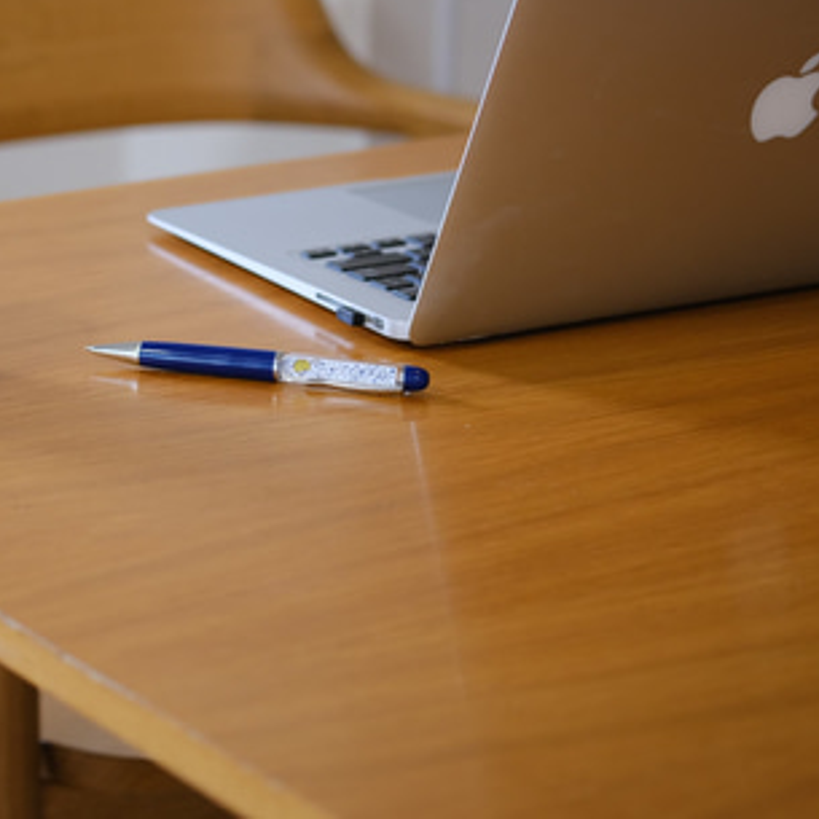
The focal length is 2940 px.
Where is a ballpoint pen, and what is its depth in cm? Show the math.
Location: (269, 366)
Endpoints: (89, 347), (428, 379)
Size in pixels = √((428 - 89)² + (379 - 347)²) = 341 px
True size ≈ 14.0 cm
Distance from the camera = focal length · true size / size in pixels = 2940 · 14.0 / 341 = 120.7 cm
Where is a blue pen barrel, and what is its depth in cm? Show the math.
Location: (208, 361)
Endpoints: (140, 353), (272, 366)
Size in pixels = √((272 - 140)² + (366 - 353)²) = 133 px
True size ≈ 5.5 cm
Distance from the camera = focal length · true size / size in pixels = 2940 · 5.5 / 133 = 121.6 cm
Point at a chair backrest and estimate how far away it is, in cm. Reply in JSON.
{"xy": [28, 28], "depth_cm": 196.8}
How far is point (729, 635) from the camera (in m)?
0.996
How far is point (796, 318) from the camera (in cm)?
133.2
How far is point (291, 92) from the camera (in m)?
2.027
